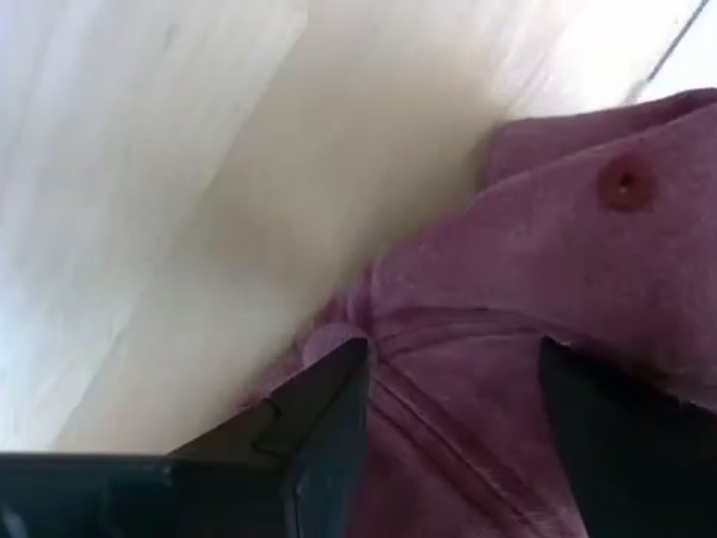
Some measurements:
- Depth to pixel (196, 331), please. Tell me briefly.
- Approximately 10.8 centimetres.
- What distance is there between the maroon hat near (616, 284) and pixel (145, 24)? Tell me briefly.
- Roughly 9.0 centimetres.
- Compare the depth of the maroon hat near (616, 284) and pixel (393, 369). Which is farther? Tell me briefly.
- The farther one is pixel (393, 369).
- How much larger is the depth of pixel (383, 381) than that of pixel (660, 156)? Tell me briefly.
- My estimate is 3.8 centimetres.
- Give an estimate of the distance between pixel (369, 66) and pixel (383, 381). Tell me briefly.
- Roughly 6.9 centimetres.
